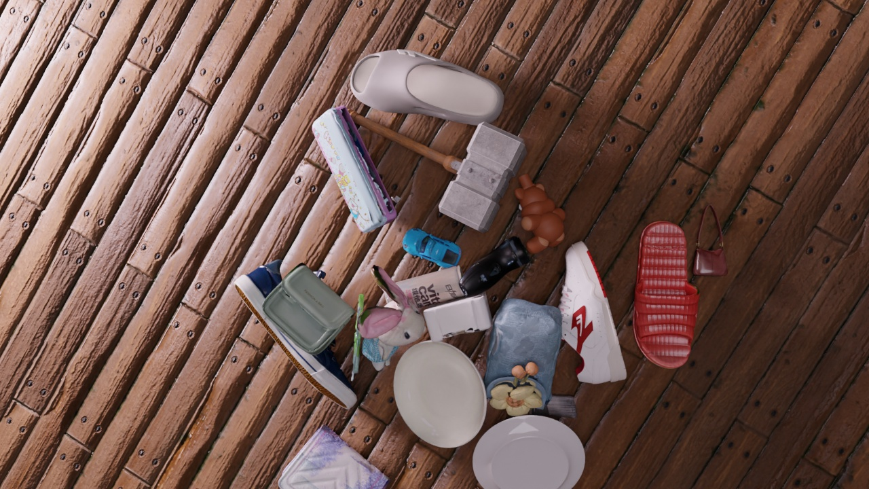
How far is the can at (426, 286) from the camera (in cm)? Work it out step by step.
Opposite edges: (396, 284), (460, 266)
True size across the line of sight ~ 11.4 cm
Size in pixels = sqrt((460 - 396)**2 + (284 - 266)**2) = 66 px
Focal length ~ 620 px
Distance from the camera = focal length * true size / size in pixels = 620 * 11.4 / 66 = 107.1 cm
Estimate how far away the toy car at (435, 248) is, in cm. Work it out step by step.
Opposite edges: (403, 237), (459, 259)
True size across the line of sight ~ 10.5 cm
Size in pixels = sqrt((459 - 403)**2 + (259 - 237)**2) = 60 px
Distance from the camera = focal length * true size / size in pixels = 620 * 10.5 / 60 = 108.5 cm
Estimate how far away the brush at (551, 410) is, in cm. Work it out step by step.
Opposite edges: (527, 413), (576, 415)
True size across the line of sight ~ 8.5 cm
Size in pixels = sqrt((576 - 527)**2 + (415 - 413)**2) = 49 px
Distance from the camera = focal length * true size / size in pixels = 620 * 8.5 / 49 = 107.6 cm
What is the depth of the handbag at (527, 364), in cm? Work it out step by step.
Opposite edges: (530, 301), (510, 416)
True size across the line of sight ~ 18.9 cm
Size in pixels = sqrt((530 - 510)**2 + (416 - 301)**2) = 117 px
Distance from the camera = focal length * true size / size in pixels = 620 * 18.9 / 117 = 100.2 cm
